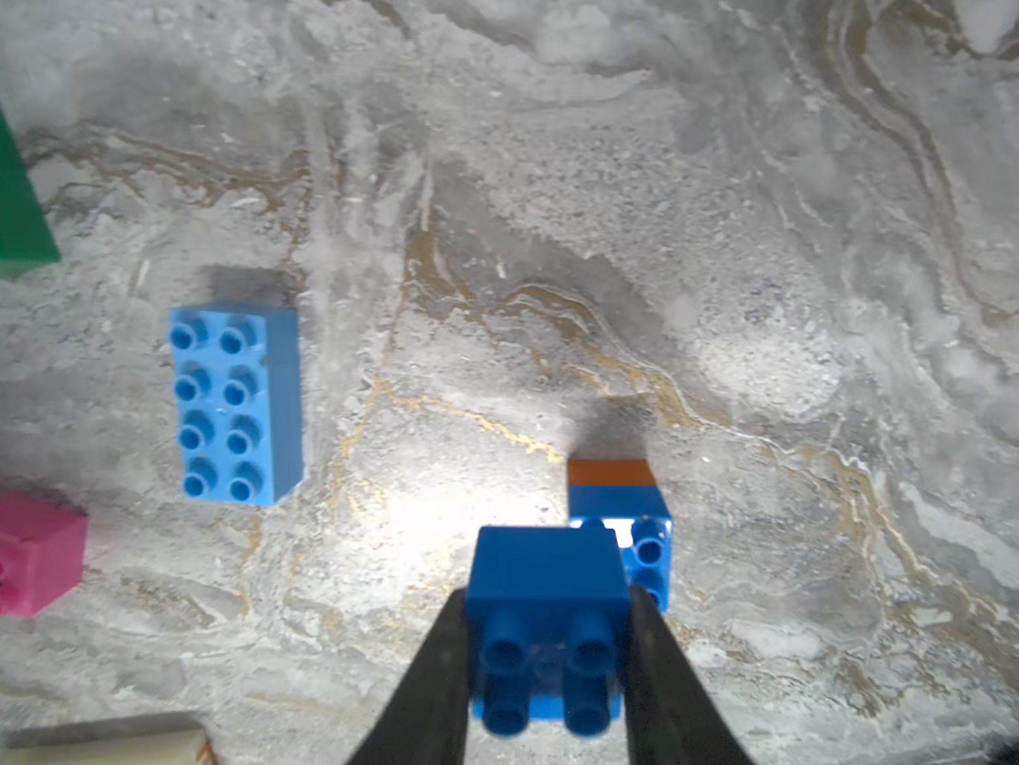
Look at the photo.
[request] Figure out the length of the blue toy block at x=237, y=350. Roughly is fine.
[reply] approx. 0.06 metres
